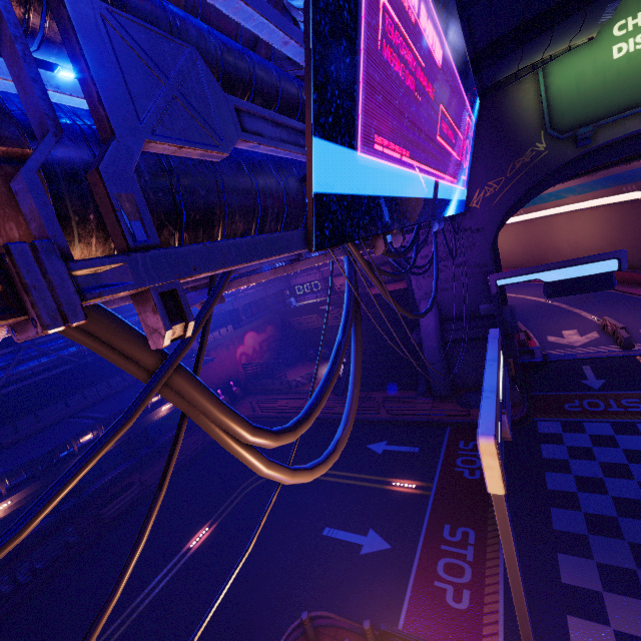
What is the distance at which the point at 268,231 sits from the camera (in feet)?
12.2

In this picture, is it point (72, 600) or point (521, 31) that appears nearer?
point (521, 31)

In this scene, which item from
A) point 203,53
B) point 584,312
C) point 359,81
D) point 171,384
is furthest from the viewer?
point 584,312

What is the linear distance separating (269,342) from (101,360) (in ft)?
53.9

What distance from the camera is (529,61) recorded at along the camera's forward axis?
1295cm

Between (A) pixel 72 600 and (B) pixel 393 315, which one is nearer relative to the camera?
(A) pixel 72 600

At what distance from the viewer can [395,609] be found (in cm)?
982

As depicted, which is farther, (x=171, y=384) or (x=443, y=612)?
(x=443, y=612)

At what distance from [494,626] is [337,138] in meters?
12.5

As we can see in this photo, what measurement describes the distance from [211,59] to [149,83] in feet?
4.85

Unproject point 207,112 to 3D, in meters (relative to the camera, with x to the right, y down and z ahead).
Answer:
(-0.81, -1.49, 2.29)

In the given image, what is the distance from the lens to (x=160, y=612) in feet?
39.1

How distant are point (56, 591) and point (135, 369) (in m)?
19.5

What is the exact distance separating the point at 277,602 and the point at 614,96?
23790 mm

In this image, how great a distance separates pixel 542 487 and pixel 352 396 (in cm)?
1179

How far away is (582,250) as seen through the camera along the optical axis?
117ft

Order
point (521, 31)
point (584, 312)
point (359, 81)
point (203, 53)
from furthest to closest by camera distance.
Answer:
point (584, 312) > point (521, 31) > point (359, 81) > point (203, 53)

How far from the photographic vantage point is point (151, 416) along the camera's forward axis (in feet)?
78.4

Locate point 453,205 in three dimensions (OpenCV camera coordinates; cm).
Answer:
(467, -403, 1127)

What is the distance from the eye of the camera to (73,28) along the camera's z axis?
5.28 ft

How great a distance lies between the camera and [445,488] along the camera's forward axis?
1370 centimetres

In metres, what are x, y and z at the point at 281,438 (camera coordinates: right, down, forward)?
(-0.42, 1.29, 3.50)

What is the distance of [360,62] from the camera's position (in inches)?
131
